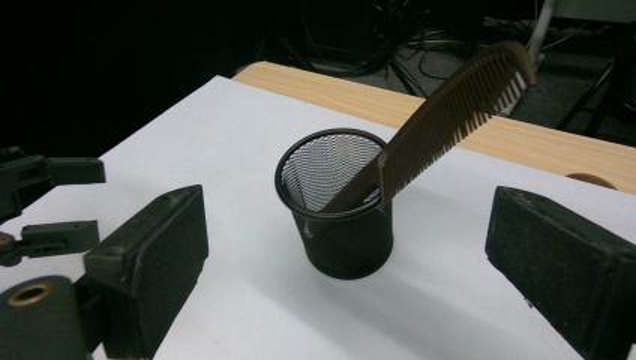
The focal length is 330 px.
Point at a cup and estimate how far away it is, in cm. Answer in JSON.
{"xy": [347, 236], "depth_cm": 23.3}
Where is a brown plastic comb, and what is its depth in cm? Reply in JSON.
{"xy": [494, 78], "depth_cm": 15.3}
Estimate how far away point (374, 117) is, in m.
0.453
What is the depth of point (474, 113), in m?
0.157
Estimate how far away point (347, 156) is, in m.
0.272
